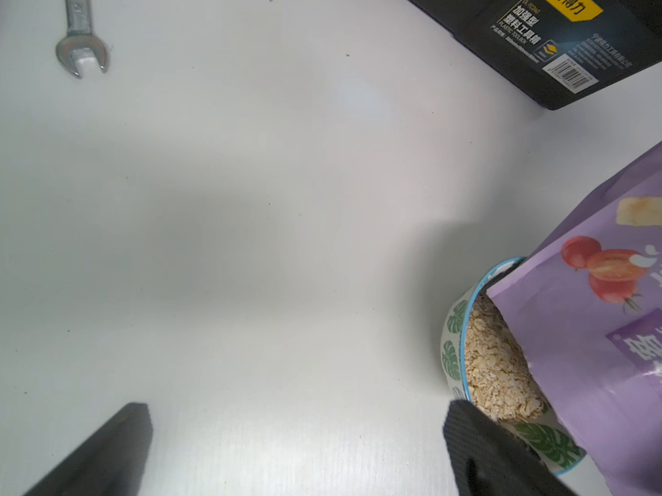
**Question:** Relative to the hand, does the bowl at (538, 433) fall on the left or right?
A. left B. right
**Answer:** B. right

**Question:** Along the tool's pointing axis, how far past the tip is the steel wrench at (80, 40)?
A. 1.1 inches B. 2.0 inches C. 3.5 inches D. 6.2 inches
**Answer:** D. 6.2 inches

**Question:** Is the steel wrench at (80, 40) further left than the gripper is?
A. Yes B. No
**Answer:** A. Yes

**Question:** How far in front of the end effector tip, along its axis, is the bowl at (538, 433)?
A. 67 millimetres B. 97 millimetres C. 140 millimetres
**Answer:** A. 67 millimetres

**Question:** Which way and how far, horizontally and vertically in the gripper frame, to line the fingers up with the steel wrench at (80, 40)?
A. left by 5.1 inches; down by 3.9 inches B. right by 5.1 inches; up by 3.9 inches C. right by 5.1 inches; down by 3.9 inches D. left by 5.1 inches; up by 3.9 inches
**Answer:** D. left by 5.1 inches; up by 3.9 inches

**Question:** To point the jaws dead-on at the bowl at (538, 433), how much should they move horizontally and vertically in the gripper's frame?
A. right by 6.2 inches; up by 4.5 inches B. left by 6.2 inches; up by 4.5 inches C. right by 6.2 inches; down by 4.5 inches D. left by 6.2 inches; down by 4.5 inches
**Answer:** C. right by 6.2 inches; down by 4.5 inches

